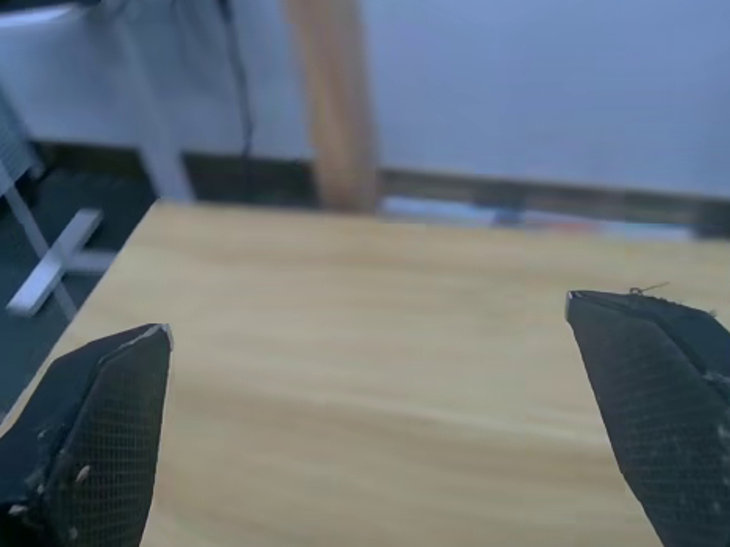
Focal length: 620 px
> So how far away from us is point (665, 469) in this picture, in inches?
Roughly 3.1 in.
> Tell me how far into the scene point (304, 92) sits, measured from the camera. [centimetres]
Roughly 29.3 cm.
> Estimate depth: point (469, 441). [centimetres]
Roughly 22.7 cm.
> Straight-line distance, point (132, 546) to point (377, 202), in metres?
Roughly 0.292 m.
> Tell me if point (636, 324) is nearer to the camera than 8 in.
Yes.
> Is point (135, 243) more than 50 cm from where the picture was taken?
No.
